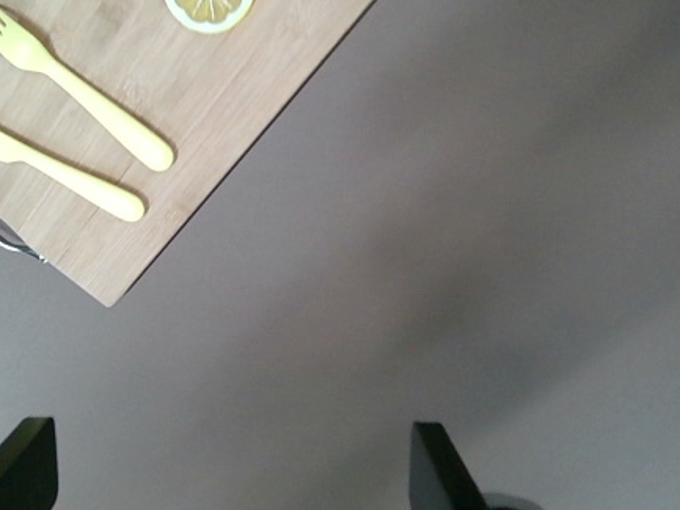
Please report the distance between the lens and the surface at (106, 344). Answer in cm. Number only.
49.4
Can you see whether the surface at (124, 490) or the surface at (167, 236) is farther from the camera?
surface at (124, 490)
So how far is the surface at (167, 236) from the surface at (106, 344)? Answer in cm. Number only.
12.8
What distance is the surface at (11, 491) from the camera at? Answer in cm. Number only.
12.2
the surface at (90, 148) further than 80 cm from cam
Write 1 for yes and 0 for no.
0
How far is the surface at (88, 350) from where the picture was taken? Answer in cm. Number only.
49.9
